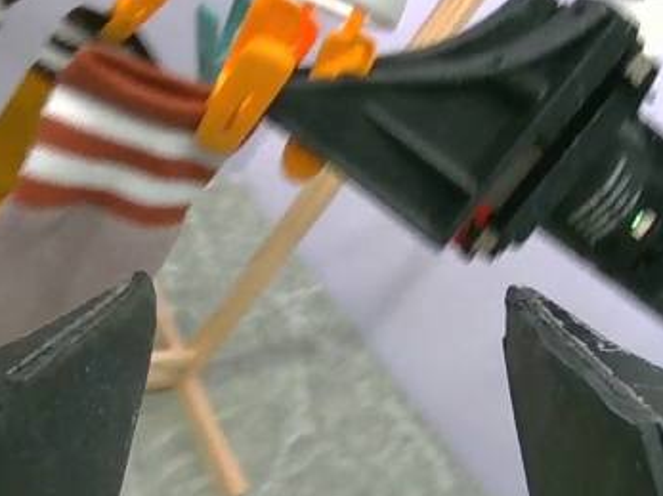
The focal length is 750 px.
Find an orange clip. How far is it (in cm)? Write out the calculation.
Position in the image: (251, 63)
Opposite edges: (231, 52), (288, 80)
Apparent span = √((288 - 231)² + (80 - 52)²) = 64 px
Real span ≈ 1.9 cm
Depth = focal length × real span / apparent span = 750 × 1.9 / 64 = 22.3 cm
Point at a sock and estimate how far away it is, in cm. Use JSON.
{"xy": [65, 235], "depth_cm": 26.2}
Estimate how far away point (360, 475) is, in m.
0.80
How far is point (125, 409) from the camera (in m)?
0.13
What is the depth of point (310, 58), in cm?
26.3
